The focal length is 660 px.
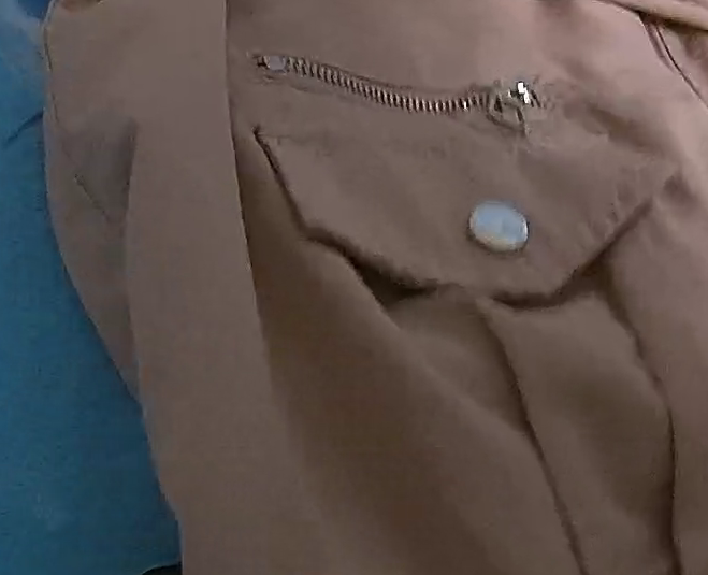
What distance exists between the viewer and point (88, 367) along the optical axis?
11.8 centimetres

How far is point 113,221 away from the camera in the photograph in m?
0.13

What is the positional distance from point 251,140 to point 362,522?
83 mm

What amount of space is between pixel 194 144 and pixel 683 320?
0.11 metres

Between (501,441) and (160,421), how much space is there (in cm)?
6.3

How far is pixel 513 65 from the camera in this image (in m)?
0.20

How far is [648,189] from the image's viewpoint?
0.15m

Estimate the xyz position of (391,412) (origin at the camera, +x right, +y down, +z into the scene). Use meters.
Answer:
(0.006, 0.023, 0.119)

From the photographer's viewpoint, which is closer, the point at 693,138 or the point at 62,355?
the point at 62,355

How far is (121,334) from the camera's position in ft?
0.39

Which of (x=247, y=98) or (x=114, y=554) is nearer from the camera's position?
(x=114, y=554)

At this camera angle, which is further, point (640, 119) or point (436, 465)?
point (640, 119)

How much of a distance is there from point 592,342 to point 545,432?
0.02 m

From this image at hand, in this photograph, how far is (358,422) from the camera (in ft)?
0.39

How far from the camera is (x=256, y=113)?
148 millimetres

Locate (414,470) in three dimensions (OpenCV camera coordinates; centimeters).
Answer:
(1.0, 3.2, 11.5)

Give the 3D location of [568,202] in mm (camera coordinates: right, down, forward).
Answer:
(51, -21, 153)

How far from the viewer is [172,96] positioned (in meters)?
0.13

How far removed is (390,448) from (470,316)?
0.112 ft

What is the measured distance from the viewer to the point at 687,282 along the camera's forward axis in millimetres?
141

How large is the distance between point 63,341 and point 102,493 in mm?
30
